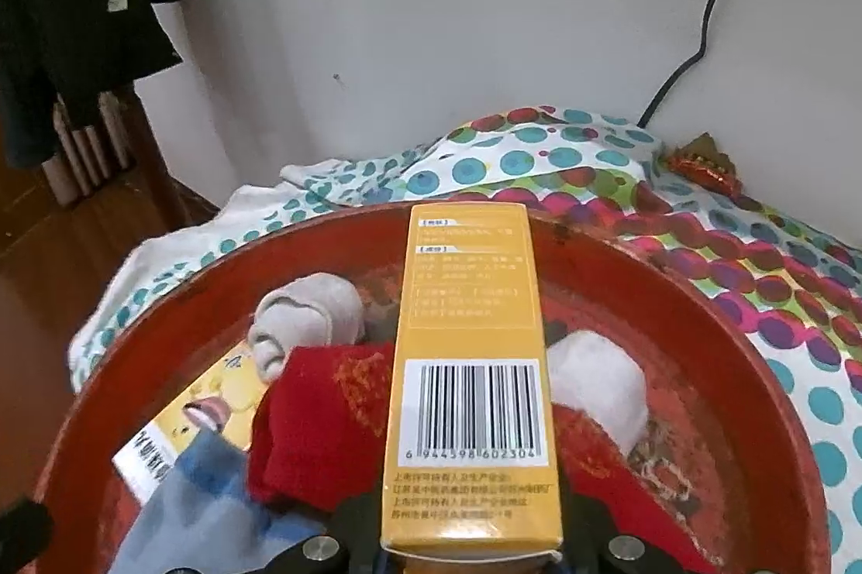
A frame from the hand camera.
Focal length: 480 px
How long would a straight line from the red tray at pixel (743, 391) to the yellow box at pixel (472, 383) be in cm? Answer in JSON.
=> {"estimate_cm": 14.7}
I'd like to know the width of the yellow box. In cm, please. Answer in JSON.
=> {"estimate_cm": 2.9}
Does the yellow box or the red tray sit farther from the camera? Answer in JSON.
=> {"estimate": "red tray"}
